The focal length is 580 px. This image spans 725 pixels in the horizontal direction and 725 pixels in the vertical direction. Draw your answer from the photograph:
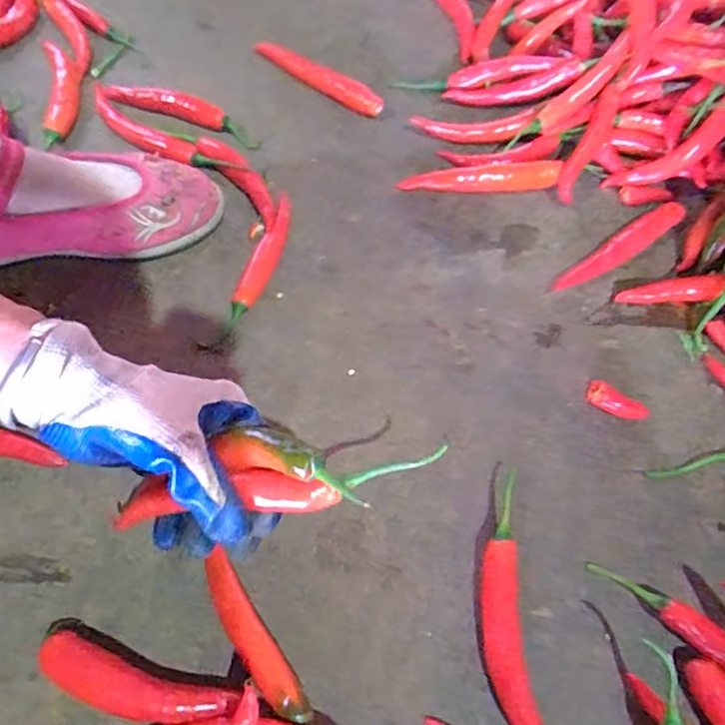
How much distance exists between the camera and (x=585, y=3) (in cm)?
53.5

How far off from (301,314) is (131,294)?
129 mm

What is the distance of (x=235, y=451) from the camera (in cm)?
30.6

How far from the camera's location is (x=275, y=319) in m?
0.44

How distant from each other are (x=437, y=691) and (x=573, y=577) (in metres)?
0.11

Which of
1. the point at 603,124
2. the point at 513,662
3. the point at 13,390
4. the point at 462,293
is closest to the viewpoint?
the point at 13,390

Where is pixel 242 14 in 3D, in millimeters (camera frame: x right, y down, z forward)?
(-129, -373, 620)

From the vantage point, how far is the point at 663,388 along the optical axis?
417mm

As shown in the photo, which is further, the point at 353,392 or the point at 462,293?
the point at 462,293

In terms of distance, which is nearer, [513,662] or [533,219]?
[513,662]

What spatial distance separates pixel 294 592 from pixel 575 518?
0.605 ft

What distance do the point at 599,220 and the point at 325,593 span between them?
372mm

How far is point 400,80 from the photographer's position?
0.57m

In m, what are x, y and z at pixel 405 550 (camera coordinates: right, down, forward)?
(0.027, 0.118, 0.362)

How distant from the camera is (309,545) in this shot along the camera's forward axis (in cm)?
36.3

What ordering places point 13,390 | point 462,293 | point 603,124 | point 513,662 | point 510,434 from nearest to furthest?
1. point 13,390
2. point 513,662
3. point 510,434
4. point 462,293
5. point 603,124

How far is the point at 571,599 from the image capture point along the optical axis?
0.35 m

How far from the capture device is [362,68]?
0.58 meters

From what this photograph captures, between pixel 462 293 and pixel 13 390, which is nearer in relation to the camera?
pixel 13 390

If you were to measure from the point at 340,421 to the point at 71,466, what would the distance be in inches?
6.94

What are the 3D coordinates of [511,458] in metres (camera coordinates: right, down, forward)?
(0.101, 0.065, 0.391)

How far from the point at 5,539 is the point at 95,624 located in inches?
3.11

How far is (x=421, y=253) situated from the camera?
1.549 feet
